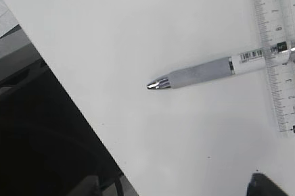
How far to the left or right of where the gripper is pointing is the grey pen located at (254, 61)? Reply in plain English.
Roughly 5.0cm right for the grey pen located at (254, 61).
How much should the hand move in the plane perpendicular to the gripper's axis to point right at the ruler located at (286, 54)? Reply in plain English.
6.8cm right and 2.6cm up should do it.
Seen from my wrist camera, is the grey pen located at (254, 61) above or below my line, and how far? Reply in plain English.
You need 2.1cm up.
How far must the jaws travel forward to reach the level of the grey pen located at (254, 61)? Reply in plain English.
8.9cm more.
